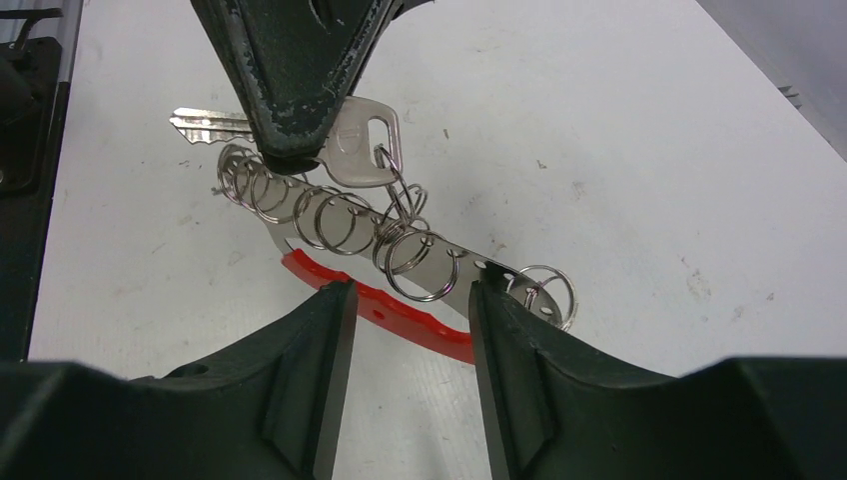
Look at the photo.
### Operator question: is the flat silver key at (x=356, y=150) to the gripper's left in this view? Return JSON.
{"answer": true}

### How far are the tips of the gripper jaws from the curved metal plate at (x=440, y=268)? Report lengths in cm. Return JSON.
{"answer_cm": 1.4}

